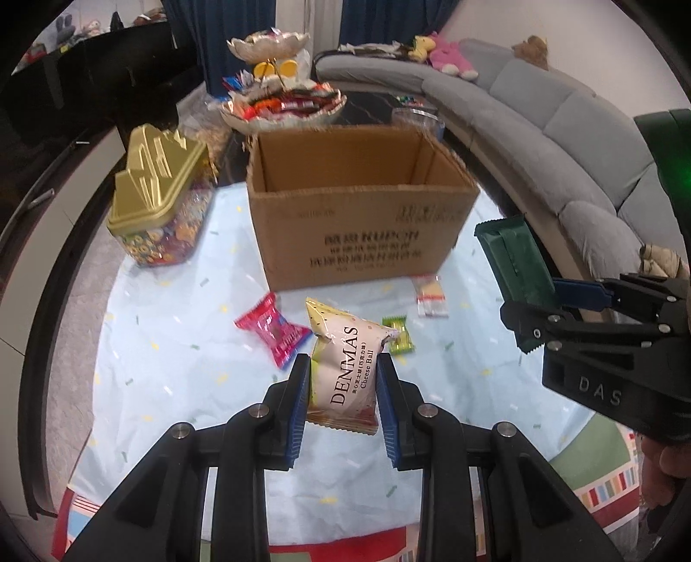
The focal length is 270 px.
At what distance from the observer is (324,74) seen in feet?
4.48

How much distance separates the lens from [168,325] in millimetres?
292

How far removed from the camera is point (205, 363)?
272 mm

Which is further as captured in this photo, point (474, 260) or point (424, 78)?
point (424, 78)

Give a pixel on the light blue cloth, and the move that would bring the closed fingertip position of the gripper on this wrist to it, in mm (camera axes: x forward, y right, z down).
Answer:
(173, 389), offset (119, -196, 77)

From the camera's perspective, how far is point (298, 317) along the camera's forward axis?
1.026ft

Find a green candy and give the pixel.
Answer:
[403, 336]

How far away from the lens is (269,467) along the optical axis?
0.06 m

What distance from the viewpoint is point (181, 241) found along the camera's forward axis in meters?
0.33

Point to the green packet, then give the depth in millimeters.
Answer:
(514, 260), 145 millimeters

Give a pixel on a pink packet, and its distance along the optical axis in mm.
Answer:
[272, 329], 274 mm

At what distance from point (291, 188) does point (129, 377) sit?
0.34m

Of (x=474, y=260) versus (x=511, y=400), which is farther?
(x=474, y=260)

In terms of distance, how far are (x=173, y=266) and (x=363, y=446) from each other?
35.2 centimetres

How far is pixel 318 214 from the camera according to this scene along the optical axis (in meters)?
0.23

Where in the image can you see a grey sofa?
(562,130)

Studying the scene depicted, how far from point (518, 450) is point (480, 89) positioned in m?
2.35

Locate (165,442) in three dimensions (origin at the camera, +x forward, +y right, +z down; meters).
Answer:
(0.054, -0.050, 0.042)

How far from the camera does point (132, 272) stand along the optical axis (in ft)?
1.07

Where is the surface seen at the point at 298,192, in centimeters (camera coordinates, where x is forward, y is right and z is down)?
(20.7, -3.6, -8.4)

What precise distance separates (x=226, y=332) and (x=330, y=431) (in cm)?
16.5

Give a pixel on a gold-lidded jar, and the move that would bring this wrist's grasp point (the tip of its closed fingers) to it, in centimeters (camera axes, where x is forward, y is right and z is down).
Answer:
[160, 195], offset (13.5, -23.3, -16.1)
